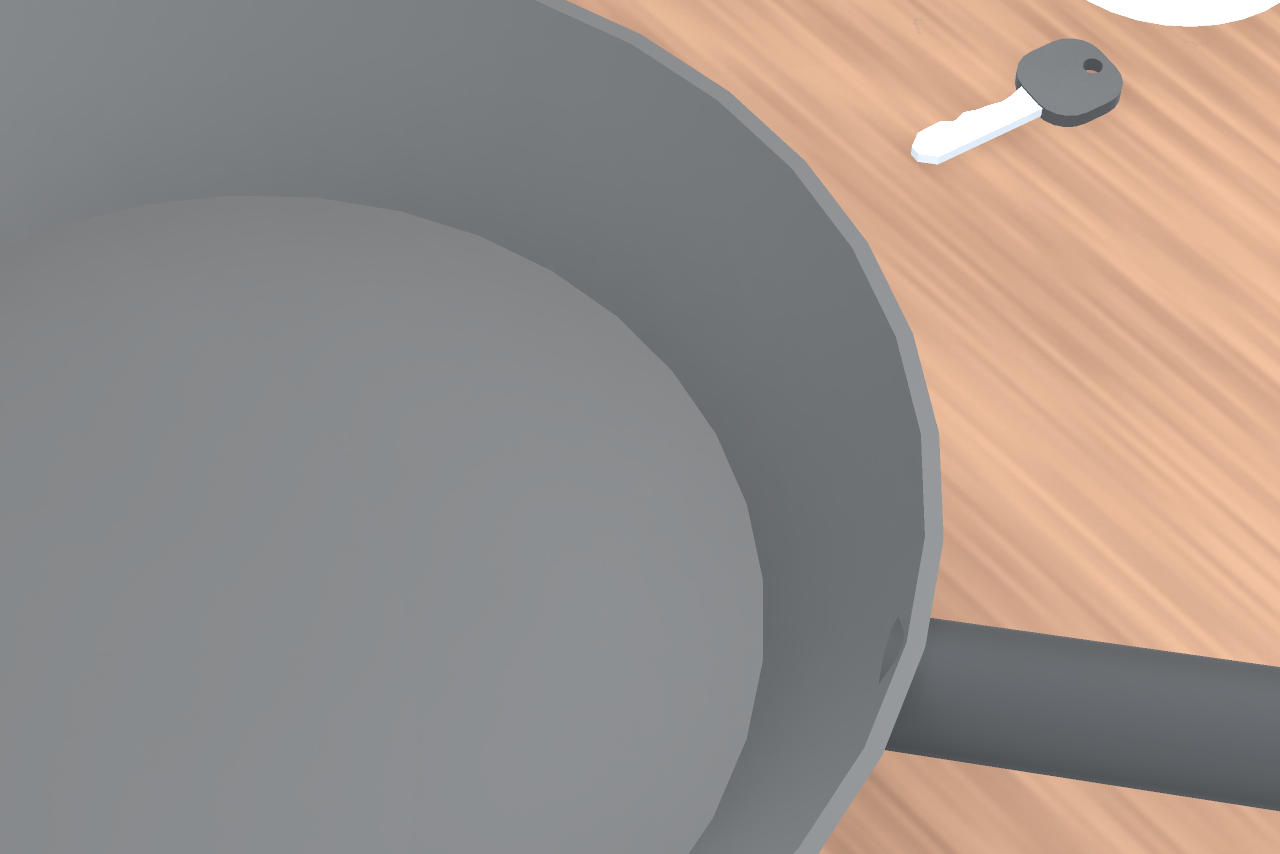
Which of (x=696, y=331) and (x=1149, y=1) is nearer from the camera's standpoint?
(x=696, y=331)

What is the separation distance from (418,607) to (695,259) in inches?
3.21

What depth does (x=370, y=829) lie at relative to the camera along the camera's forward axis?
0.509 meters

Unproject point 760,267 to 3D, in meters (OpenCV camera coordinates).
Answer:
(0.021, -0.028, 0.548)

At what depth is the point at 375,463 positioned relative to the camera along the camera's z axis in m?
0.553

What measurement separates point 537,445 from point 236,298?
0.214 feet

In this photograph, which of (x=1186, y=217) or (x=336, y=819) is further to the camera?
(x=1186, y=217)

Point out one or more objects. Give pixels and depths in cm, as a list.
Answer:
- key (1038,93): 61.0 cm

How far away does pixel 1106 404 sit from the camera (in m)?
0.568

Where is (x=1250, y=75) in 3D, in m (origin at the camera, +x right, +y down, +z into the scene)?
(0.122, -0.070, 0.618)

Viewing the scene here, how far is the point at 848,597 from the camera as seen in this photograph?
51.1cm

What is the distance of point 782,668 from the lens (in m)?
0.521

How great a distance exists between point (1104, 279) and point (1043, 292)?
1.2cm

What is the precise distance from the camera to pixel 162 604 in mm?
535

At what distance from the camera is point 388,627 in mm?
532

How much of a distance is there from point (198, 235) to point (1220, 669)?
8.53 inches

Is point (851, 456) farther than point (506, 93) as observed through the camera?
No

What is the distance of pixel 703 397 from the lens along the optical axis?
56.0cm
